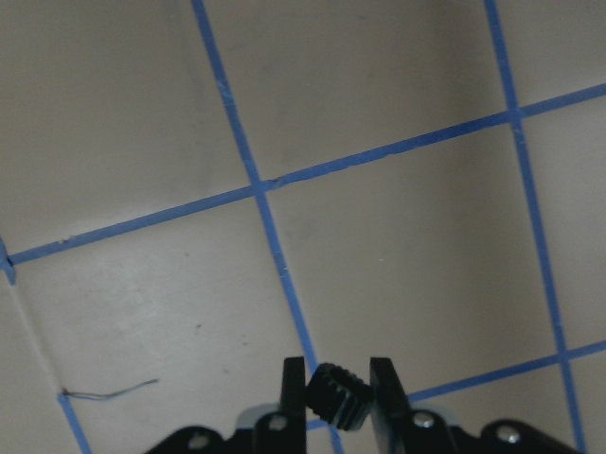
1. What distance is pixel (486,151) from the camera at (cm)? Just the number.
39.6
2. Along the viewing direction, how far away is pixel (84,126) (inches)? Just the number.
15.3
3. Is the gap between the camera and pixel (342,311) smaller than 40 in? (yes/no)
Yes.
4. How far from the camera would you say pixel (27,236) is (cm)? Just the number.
40.5
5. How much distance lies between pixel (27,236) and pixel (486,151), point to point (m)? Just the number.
0.425
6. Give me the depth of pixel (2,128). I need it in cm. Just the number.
38.7
